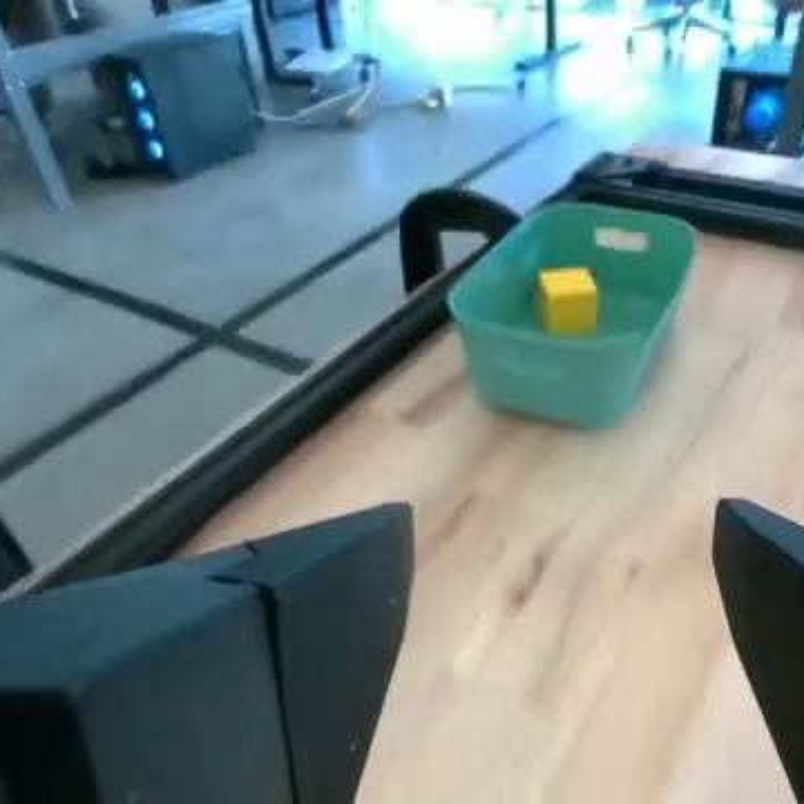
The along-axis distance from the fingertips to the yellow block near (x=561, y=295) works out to 33.1cm.
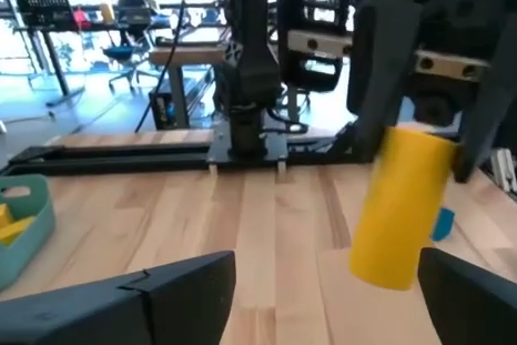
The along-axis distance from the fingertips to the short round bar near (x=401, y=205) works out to 2.8cm.
